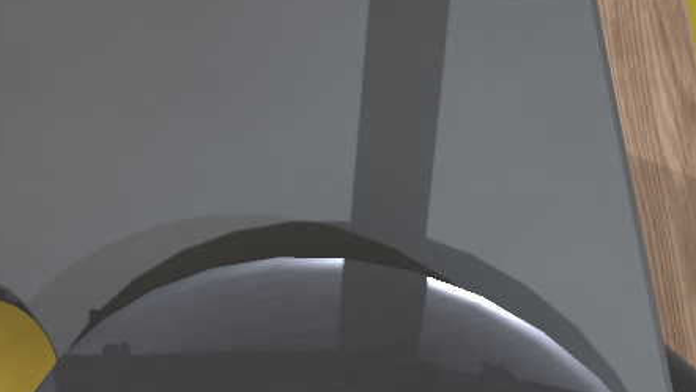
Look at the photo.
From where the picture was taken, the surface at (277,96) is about 13.4cm away.
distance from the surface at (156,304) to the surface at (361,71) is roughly 6.9cm
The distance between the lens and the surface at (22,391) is 13.5cm.
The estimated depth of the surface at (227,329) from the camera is 12.7cm.
